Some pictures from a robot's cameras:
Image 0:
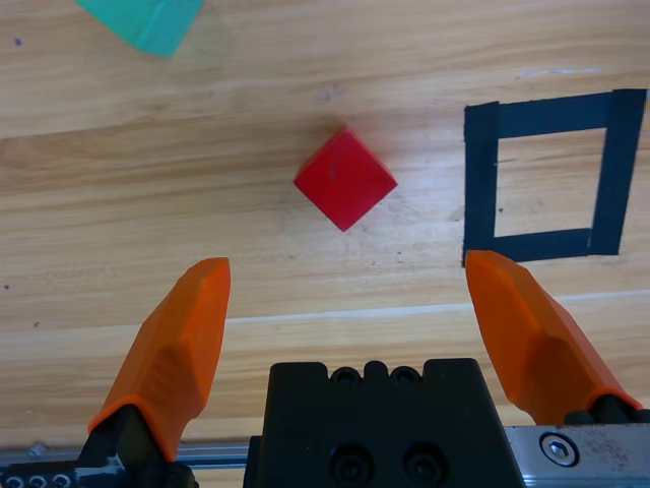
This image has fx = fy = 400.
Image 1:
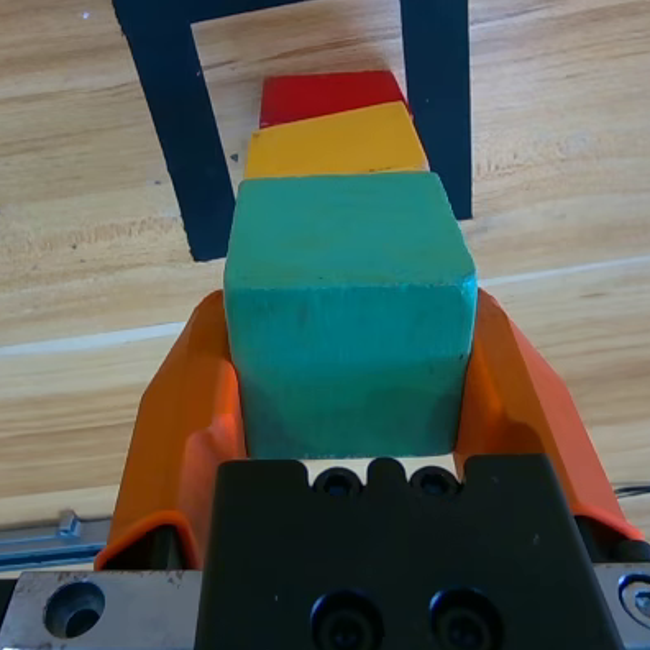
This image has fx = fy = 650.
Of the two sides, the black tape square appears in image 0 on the right.
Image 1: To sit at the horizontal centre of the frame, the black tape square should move right.
